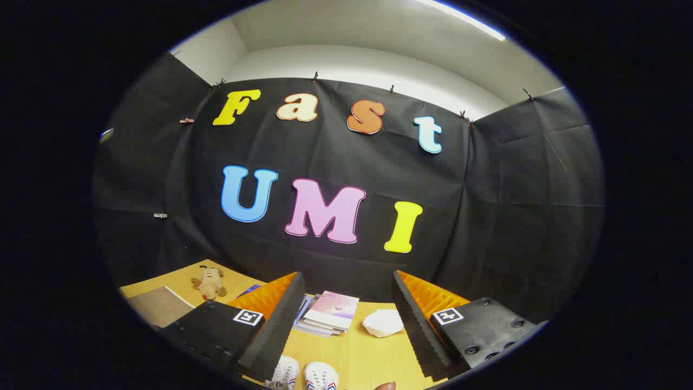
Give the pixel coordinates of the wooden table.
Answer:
(373,355)

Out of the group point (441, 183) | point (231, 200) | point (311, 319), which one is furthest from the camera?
point (441, 183)

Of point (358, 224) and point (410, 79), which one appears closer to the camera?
point (358, 224)

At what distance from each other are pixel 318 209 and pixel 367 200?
0.816ft

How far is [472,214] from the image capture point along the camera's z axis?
0.88 meters

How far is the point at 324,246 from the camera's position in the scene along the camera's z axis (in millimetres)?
838

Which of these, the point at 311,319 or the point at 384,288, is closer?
the point at 311,319

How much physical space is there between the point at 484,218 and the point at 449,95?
3.743ft

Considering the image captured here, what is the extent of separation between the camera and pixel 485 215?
0.80 m

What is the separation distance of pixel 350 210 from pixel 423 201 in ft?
1.32

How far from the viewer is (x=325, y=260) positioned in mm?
833

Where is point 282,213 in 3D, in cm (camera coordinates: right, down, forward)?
(-34.1, 6.3, 83.0)

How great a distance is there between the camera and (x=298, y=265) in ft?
2.69

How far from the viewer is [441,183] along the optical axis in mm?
923

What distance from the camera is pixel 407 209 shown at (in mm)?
892

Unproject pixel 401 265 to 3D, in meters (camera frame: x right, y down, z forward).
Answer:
(0.267, 0.388, 0.872)

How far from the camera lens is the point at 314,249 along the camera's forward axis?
0.83 meters

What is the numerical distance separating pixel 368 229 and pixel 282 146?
0.67m
